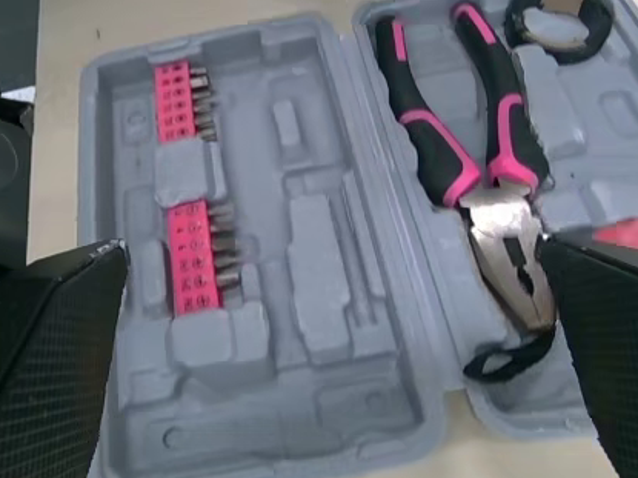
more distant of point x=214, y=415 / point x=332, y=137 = point x=332, y=137
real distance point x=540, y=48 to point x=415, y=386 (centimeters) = 15.8
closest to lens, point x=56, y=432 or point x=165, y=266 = point x=56, y=432
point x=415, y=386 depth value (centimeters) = 20.2
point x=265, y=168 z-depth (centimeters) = 24.9
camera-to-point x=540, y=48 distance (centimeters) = 26.4
